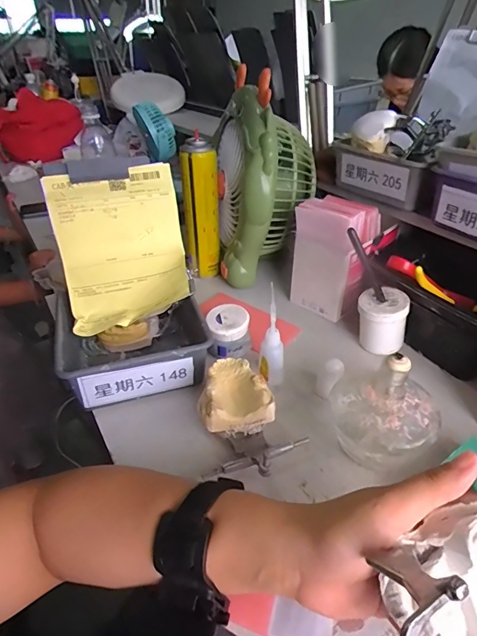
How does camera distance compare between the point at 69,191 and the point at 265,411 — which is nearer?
the point at 265,411

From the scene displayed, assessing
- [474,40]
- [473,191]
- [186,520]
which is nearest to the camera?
[186,520]

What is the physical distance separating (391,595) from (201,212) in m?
0.52

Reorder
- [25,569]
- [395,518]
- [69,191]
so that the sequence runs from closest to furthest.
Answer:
[395,518] < [25,569] < [69,191]

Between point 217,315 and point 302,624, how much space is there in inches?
12.07

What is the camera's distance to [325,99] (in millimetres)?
661

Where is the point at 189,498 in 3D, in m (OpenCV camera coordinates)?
(-0.032, 0.119, 0.262)

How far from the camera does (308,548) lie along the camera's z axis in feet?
0.69

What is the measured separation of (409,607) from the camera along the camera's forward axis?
0.19 meters

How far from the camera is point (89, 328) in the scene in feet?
1.53

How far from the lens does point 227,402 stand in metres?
0.38

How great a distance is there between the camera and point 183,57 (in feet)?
4.57

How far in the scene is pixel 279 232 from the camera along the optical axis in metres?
0.59

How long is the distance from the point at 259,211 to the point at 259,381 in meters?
0.25

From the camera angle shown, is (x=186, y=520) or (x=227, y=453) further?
(x=227, y=453)

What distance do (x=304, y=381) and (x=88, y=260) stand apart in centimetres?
30.1

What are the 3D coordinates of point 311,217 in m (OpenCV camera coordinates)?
(0.092, -0.126, 0.503)

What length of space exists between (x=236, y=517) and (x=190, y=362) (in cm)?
20.1

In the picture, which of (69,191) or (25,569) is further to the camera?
(69,191)

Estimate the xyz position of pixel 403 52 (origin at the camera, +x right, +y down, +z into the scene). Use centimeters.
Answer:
(56.8, -91.4, 137.8)

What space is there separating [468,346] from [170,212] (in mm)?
394

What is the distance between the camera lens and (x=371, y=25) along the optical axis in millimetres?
1341

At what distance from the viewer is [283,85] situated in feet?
3.33
